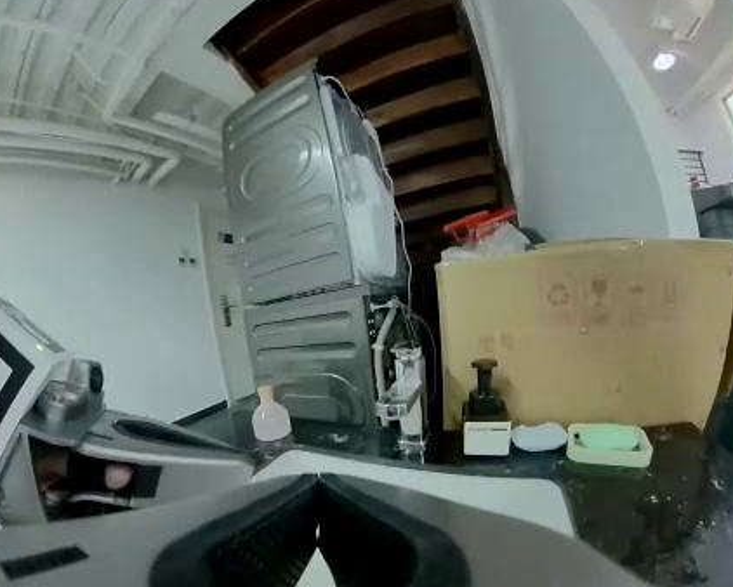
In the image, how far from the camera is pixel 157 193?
6.447 feet

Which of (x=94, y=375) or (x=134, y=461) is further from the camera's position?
(x=94, y=375)

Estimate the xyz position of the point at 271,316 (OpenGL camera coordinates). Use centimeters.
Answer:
(-32.9, -7.7, -87.8)

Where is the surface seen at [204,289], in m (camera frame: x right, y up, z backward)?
(-1.557, 0.090, -2.269)

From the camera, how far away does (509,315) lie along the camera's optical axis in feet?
1.230

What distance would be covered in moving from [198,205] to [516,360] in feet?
9.678

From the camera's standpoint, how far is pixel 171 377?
1.758 metres

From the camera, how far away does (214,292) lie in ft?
7.798

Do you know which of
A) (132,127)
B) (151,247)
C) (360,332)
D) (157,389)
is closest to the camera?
(360,332)

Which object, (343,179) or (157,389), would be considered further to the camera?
(157,389)

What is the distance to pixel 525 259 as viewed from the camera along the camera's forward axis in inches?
14.12

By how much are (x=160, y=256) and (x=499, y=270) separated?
99.09 inches

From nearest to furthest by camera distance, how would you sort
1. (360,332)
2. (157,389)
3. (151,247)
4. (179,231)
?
(360,332) < (157,389) < (151,247) < (179,231)

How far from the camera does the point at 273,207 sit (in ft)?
2.830

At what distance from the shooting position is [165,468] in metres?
0.090

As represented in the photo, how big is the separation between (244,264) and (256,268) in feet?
0.210

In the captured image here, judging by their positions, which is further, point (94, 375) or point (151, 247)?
point (151, 247)

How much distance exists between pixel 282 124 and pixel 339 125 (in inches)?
7.91

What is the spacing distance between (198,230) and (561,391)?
2.893 m

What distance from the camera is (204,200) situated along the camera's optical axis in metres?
2.441

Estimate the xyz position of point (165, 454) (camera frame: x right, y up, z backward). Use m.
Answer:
(-0.103, -0.081, -0.096)

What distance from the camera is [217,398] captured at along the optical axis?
6.974ft

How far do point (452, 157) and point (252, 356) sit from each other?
72.88 inches
